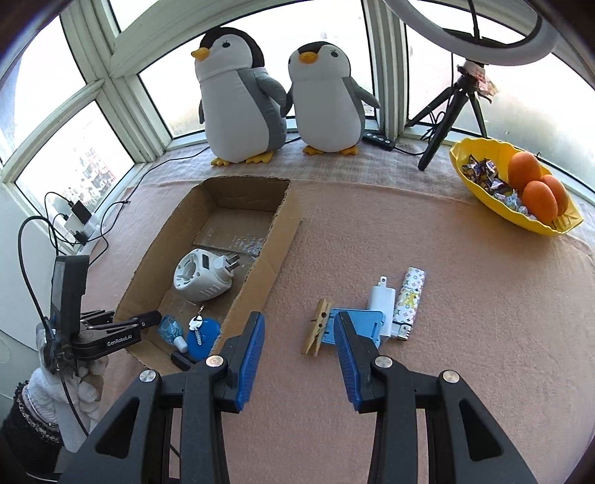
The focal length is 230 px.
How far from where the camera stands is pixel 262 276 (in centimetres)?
23.3

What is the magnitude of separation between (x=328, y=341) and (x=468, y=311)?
0.533 feet

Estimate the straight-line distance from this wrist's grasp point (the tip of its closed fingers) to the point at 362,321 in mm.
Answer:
87

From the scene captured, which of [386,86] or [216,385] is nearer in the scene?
[216,385]

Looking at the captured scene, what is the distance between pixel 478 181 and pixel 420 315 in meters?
0.237

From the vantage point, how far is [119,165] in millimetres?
545

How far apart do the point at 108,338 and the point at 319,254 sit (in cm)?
26.2

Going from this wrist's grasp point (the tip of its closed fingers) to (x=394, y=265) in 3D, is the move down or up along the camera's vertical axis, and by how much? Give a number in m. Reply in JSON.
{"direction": "up", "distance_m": 0.028}

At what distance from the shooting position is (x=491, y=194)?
252 millimetres

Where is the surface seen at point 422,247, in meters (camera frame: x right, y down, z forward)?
(0.154, -0.014, 0.257)

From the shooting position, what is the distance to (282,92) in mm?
336

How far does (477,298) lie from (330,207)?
23.2 centimetres

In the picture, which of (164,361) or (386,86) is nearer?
(164,361)

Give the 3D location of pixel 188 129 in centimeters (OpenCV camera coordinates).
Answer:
(-34.8, -41.0, 58.5)

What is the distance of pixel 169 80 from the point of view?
1.394 feet

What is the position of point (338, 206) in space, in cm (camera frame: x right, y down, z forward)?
(5.8, -7.4, 31.9)

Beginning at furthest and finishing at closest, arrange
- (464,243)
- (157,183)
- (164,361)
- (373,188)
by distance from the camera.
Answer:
(157,183)
(373,188)
(464,243)
(164,361)

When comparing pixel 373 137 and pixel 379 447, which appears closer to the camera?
pixel 379 447

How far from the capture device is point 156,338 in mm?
258

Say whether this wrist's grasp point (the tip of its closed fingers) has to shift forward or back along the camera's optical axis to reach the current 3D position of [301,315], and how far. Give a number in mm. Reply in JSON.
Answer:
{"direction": "forward", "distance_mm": 117}

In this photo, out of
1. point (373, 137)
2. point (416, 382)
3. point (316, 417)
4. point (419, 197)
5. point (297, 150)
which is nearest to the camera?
point (416, 382)

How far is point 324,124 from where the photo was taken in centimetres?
34.5

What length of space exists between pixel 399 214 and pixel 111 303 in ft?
1.679

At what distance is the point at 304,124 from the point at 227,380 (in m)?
0.406

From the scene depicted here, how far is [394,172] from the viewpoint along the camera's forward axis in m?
0.341

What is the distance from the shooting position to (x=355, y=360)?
80 millimetres

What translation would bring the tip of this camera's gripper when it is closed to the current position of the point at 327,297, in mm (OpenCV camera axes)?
(31, 7, 122)
